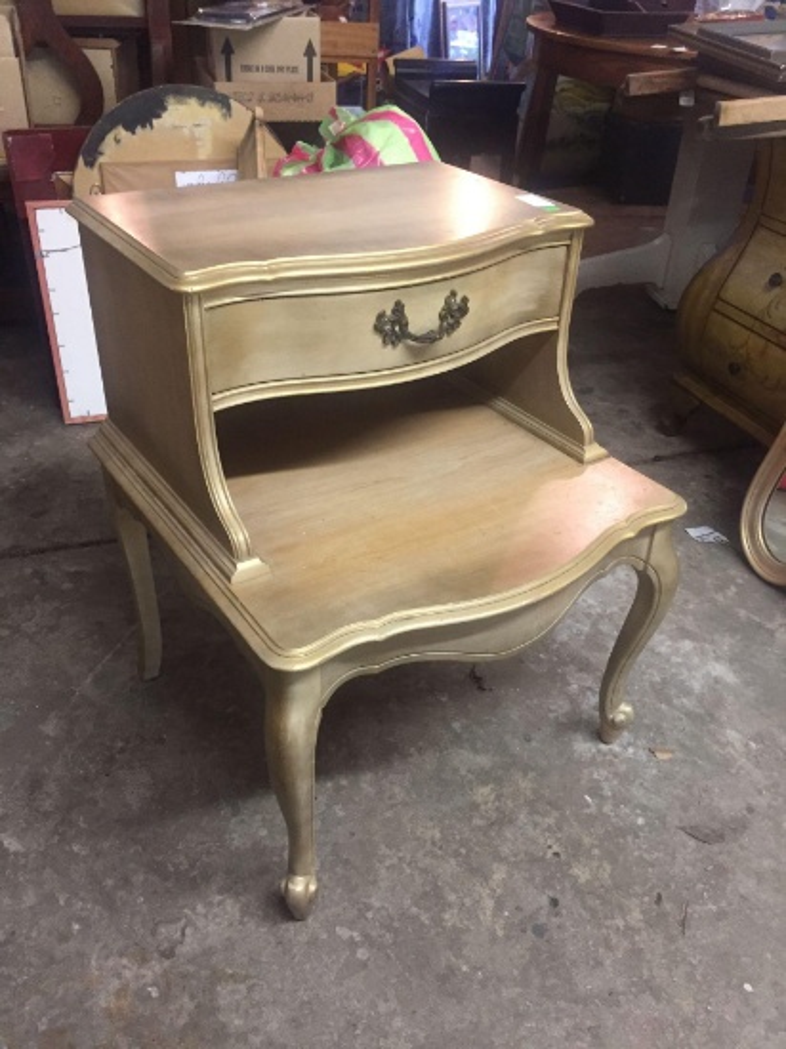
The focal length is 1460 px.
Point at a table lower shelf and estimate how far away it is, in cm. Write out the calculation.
Location: (413, 512)
Opposite edges: (237, 508), (680, 512)
Size in the image = sqrt((680 - 237)^2 + (512 - 508)^2) = 443 px
Physical size: about 50.7 cm
Distance from the camera = focal length * physical size / size in the image = 1460 * 50.7 / 443 = 167.1 cm
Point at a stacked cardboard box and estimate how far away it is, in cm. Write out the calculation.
Location: (273, 69)
Opposite edges: (208, 42), (334, 92)
Size in the image = sqrt((334 - 208)^2 + (92 - 42)^2) = 136 px
Physical size: about 26.5 cm
Distance from the camera = focal length * physical size / size in the image = 1460 * 26.5 / 136 = 284.5 cm
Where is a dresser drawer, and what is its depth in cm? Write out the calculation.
Location: (353, 317)
Opposite edges: (208, 359), (559, 287)
Size in the image = sqrt((559 - 208)^2 + (359 - 287)^2) = 358 px
Physical size: about 37.2 cm
Distance from the camera = focal length * physical size / size in the image = 1460 * 37.2 / 358 = 151.7 cm
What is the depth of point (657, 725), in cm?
200.0
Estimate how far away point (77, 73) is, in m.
2.807
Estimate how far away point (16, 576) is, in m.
2.209
